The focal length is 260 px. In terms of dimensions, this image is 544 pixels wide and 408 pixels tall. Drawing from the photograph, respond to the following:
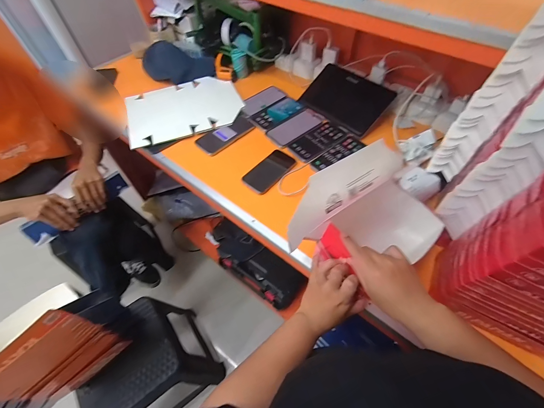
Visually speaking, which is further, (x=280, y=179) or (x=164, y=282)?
(x=164, y=282)

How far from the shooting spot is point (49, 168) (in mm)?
890

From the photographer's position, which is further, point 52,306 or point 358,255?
point 52,306

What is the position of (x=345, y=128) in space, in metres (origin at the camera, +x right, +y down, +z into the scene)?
(0.216, -0.220, 0.754)

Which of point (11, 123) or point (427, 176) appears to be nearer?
point (427, 176)

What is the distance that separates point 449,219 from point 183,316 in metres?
1.020

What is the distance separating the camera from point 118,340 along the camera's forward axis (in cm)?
65.0

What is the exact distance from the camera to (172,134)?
0.737 metres

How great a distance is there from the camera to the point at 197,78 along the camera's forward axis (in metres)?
0.889

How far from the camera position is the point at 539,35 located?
34.0 cm

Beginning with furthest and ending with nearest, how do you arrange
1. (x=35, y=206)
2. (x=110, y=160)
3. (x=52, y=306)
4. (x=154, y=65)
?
1. (x=110, y=160)
2. (x=154, y=65)
3. (x=35, y=206)
4. (x=52, y=306)

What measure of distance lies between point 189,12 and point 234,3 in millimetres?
247

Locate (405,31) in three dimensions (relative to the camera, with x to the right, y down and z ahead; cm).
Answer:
(25.9, -33.3, 49.9)

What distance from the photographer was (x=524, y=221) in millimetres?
296

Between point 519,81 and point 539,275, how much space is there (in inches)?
11.79

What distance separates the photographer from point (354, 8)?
1.751ft

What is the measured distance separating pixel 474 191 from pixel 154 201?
1.365 metres

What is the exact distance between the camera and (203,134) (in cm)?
73.9

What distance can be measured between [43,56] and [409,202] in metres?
1.899

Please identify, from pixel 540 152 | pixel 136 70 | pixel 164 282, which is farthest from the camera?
pixel 164 282

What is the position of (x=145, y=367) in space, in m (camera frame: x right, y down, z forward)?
(-0.371, 0.478, 0.756)

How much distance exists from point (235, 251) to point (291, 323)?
70.3 cm

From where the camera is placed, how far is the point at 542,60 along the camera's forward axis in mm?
363
